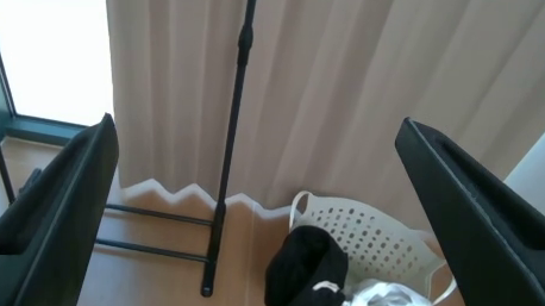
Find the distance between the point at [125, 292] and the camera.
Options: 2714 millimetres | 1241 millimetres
1241 millimetres
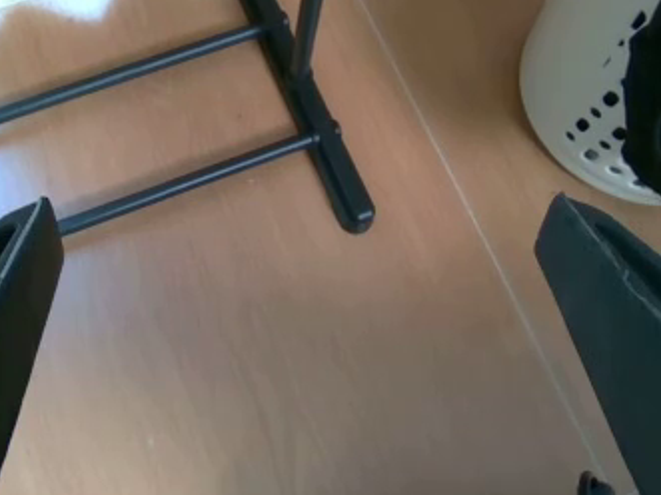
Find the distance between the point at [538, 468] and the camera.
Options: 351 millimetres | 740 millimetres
740 millimetres
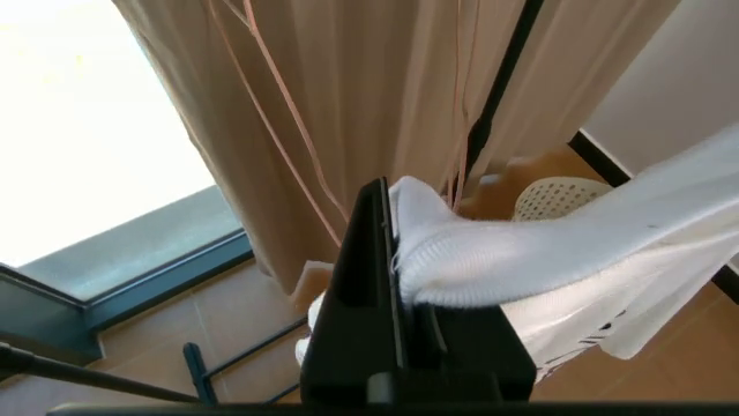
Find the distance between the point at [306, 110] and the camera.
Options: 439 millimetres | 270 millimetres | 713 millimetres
713 millimetres
